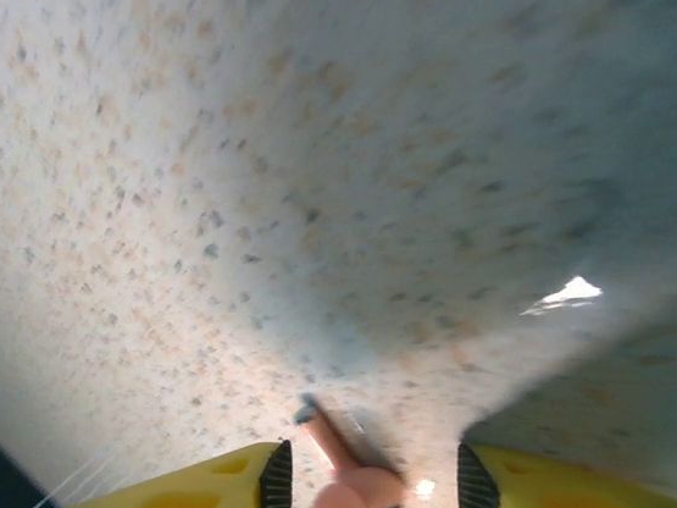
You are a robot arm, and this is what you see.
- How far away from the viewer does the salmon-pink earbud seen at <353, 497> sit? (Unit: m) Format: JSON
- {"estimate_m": 0.099}
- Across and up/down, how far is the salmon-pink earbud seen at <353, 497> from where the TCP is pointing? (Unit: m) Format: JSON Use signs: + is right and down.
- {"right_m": -0.005, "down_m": 0.011}
